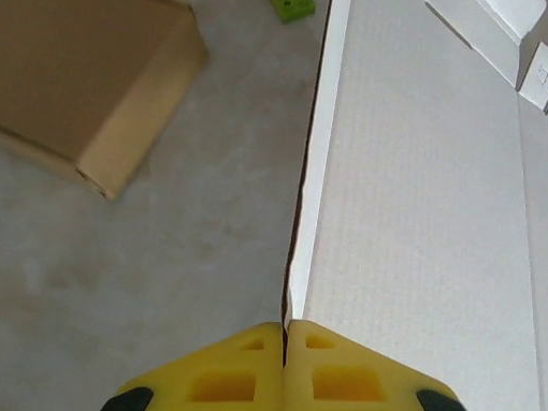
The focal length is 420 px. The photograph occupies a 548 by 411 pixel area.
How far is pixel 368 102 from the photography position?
0.155 meters

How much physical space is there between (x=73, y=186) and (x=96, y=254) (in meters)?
0.060

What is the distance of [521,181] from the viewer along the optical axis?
21.1 centimetres

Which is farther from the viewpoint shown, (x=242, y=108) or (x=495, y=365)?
(x=242, y=108)

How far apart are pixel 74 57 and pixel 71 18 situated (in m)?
0.039

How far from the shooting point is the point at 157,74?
1.005 ft

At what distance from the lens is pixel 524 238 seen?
0.198 metres

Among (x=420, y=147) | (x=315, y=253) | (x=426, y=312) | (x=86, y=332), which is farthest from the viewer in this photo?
(x=86, y=332)

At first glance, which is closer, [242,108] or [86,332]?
[86,332]

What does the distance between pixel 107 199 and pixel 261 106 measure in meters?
0.138

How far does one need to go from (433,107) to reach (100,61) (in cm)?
23.4

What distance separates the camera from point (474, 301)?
16.3cm

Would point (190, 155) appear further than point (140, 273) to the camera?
Yes

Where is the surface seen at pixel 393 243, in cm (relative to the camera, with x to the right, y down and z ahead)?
(4.1, 1.3, 14.4)

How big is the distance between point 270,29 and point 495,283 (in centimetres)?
28.5

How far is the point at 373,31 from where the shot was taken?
0.168 metres

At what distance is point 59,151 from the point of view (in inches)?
10.74

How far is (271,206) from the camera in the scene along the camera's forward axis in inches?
12.07

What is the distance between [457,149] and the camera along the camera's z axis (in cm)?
18.4

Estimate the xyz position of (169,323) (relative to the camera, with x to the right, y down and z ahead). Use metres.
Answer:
(-0.069, 0.078, 0.281)

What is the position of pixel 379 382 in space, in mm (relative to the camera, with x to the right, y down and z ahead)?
(17, 28, 68)

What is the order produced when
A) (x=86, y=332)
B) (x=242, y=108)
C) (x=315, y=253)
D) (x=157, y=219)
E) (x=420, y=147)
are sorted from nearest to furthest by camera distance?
(x=315, y=253) < (x=420, y=147) < (x=86, y=332) < (x=157, y=219) < (x=242, y=108)

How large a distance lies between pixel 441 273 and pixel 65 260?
0.256 m
